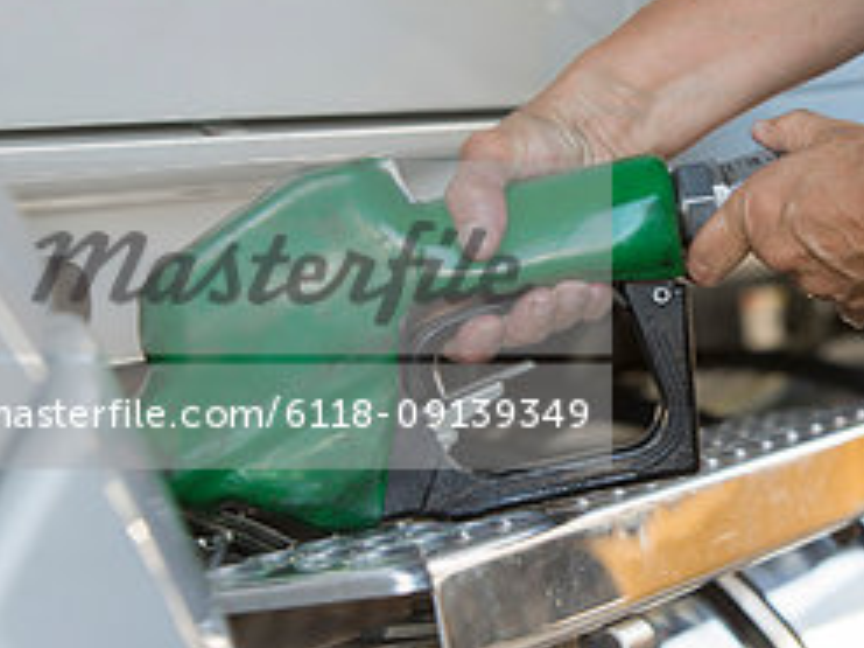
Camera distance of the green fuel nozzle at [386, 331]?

About 101.8cm

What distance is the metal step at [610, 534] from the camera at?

About 104.9cm

